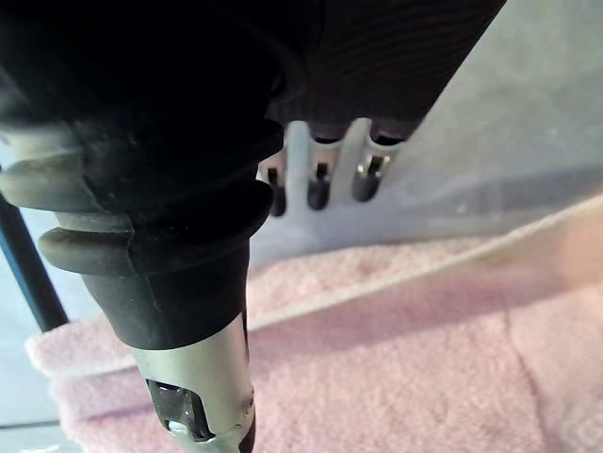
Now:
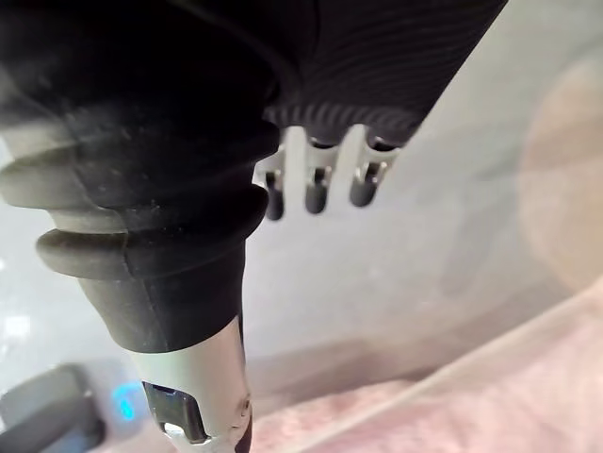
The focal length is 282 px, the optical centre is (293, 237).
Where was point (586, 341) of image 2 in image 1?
out of view
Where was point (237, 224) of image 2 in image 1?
on the gripper
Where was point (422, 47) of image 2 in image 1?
on the gripper
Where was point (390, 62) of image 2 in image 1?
on the gripper
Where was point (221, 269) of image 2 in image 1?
on the gripper
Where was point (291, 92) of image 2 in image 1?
on the gripper
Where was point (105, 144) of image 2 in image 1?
on the gripper
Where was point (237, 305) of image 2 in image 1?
on the gripper
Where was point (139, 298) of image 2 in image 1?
on the gripper
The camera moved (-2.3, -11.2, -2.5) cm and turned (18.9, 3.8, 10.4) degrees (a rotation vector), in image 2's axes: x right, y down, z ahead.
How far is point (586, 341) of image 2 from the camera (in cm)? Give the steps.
Match in image 1: out of view, so can't triangulate
Estimated depth: about 25.0 cm
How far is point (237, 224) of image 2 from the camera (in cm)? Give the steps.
Match in image 1: it moves with the camera, so can't triangulate
Estimated depth: about 6.4 cm
